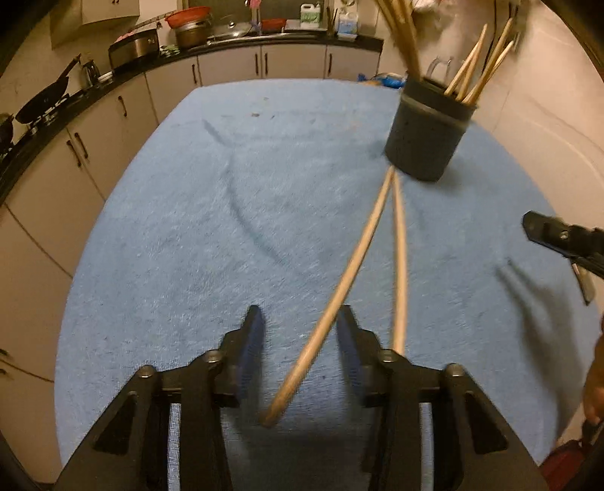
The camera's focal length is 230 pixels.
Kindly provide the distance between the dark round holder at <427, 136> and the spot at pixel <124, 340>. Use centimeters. Approximately 28.9 centimetres
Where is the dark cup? On the blue table
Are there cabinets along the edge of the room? Yes, there are light-coloured cabinets along the edge of the room.
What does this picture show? A gripper is held over a blue-topped table in a kitchen, with two wooden sticks lying on the table and more sticks standing in a dark cup.
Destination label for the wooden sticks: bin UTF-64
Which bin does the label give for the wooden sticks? The label gives bin UTF-64 for the wooden sticks.
